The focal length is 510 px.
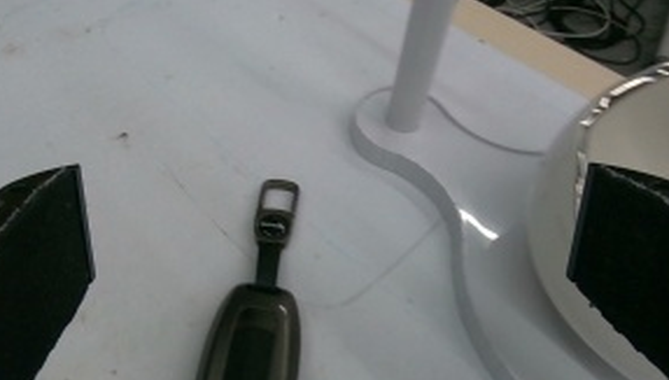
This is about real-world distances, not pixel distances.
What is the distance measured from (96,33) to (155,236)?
186 millimetres

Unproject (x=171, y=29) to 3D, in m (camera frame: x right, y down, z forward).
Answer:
(-0.120, -0.119, 0.358)

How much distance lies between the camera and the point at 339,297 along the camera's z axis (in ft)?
0.821

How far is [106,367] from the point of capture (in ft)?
0.705

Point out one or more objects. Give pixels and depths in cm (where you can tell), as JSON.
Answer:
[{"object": "key fob", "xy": [245, 364], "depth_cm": 20.6}, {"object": "bowl", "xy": [665, 164]}]

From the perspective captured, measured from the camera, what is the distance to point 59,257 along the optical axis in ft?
0.241

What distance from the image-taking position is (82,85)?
12.40 inches

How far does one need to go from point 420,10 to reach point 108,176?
0.619 ft

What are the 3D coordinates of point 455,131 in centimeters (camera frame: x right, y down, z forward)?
(7.1, -3.5, 30.8)

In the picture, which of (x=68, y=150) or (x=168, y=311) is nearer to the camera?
(x=168, y=311)

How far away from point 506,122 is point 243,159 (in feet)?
0.538

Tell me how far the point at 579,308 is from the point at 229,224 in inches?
6.29

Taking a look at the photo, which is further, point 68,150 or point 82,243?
point 68,150

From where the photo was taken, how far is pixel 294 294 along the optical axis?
248 millimetres

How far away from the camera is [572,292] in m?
0.201

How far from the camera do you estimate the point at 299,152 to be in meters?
0.298

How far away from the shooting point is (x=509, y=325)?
9.43 inches

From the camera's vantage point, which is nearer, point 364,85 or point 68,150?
point 68,150
